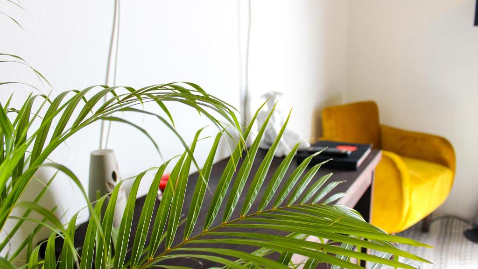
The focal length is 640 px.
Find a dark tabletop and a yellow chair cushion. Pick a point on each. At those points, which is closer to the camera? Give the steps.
Dark tabletop: at (348, 186), depth ~ 214.9 cm
Yellow chair cushion: at (425, 188), depth ~ 303.8 cm
Depths: 214.9 < 303.8
Closer to the camera: dark tabletop
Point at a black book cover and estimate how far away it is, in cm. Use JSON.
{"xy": [338, 159], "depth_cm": 236.5}
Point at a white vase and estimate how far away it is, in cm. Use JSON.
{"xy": [106, 180], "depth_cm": 173.2}
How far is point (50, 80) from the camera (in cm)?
178.4
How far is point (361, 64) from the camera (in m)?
3.841
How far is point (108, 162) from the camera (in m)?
1.737
